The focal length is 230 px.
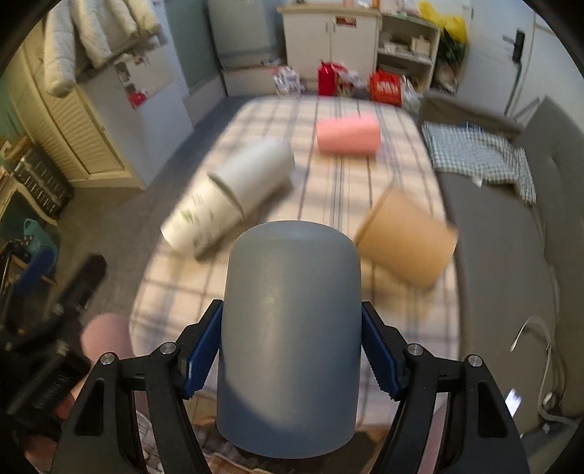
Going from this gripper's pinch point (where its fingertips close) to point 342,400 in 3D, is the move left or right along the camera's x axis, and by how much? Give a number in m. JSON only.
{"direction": "right", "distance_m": 0.019}

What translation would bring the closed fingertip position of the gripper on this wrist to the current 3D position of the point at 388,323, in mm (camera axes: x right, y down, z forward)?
(99, 46, 82)

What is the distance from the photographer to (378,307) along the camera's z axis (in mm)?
221

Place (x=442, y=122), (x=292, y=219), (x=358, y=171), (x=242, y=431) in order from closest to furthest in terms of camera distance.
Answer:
1. (x=242, y=431)
2. (x=292, y=219)
3. (x=358, y=171)
4. (x=442, y=122)

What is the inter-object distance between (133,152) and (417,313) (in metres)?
1.377

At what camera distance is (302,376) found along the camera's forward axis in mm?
72

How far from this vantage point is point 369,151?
12.39 inches

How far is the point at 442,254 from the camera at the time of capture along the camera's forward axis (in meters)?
0.171

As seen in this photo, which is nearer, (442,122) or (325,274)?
(325,274)

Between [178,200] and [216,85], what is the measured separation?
123.5 centimetres

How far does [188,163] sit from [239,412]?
54.53 inches

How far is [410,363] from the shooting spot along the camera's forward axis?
0.216 ft

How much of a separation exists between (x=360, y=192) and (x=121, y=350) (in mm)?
385

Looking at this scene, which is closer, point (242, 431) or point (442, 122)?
point (242, 431)

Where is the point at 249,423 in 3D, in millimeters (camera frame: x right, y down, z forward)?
(-17, 70, 66)

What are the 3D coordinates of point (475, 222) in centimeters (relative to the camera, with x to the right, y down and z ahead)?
(53.9, -6.8, 49.7)

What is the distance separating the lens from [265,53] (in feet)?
4.206

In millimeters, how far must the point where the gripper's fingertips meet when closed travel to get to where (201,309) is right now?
151

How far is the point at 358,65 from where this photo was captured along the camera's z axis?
1275 millimetres

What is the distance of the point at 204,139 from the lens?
51.77 inches

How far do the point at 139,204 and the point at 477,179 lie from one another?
160.4 cm

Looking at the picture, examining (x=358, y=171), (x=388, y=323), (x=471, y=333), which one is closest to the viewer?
(x=388, y=323)

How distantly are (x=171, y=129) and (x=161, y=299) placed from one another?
4.576 ft

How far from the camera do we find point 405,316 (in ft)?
0.697

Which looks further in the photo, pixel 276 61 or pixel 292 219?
pixel 276 61

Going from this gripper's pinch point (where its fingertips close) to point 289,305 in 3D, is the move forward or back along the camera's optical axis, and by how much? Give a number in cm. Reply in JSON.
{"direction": "back", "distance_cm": 4.8}

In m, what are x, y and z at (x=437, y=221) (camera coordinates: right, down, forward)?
(0.139, -0.023, 0.183)
